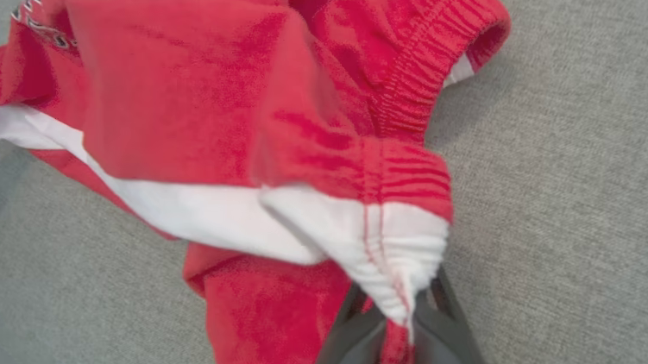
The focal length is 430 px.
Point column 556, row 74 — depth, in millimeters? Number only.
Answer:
147
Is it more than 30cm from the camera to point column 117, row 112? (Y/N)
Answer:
N.
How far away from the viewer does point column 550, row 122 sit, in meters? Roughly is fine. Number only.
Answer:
0.14
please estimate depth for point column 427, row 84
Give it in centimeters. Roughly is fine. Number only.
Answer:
13
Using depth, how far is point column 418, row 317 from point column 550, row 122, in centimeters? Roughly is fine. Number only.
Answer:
10
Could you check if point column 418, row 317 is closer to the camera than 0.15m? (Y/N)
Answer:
Y.
